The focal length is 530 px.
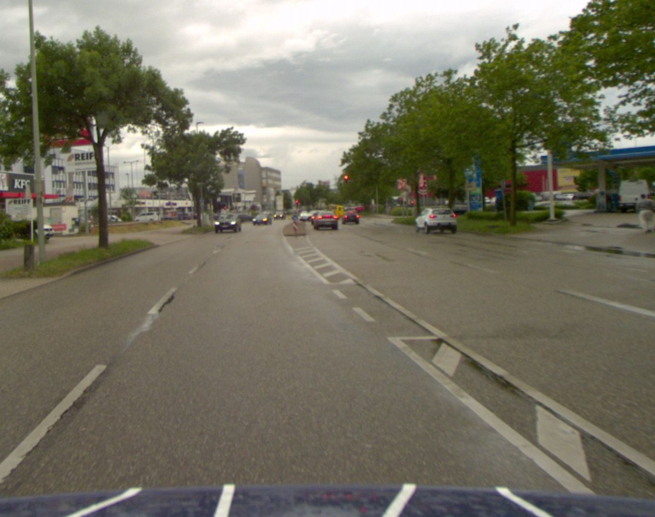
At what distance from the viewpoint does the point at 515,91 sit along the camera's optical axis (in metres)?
32.0

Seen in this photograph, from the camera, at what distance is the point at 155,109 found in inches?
819

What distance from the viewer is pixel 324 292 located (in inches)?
441

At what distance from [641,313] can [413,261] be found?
9.01 m

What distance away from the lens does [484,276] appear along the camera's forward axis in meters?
14.0

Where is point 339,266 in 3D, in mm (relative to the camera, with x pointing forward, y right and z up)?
(16703, 184, -195)

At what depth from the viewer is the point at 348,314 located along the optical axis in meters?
8.89

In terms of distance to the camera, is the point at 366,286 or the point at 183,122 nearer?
the point at 366,286

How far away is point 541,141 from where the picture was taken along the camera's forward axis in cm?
3639

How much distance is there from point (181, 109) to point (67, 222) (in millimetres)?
26107

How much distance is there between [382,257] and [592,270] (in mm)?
6236

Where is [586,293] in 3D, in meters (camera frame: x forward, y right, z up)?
(11.36, 4.75, -0.61)

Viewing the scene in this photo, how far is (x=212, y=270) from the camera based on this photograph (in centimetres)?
1544

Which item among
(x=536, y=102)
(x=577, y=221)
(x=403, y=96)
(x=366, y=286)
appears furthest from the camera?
(x=403, y=96)

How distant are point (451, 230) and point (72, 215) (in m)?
29.7

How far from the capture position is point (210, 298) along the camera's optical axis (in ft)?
34.4

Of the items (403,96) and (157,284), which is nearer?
(157,284)

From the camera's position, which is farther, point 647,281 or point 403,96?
point 403,96

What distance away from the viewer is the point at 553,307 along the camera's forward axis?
978 cm

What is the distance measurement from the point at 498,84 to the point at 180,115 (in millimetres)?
16917

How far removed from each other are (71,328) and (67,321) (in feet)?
2.48

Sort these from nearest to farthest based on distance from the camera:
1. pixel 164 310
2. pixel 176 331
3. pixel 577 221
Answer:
pixel 176 331, pixel 164 310, pixel 577 221

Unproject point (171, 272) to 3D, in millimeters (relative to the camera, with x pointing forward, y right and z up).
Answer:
(15220, -4686, -418)
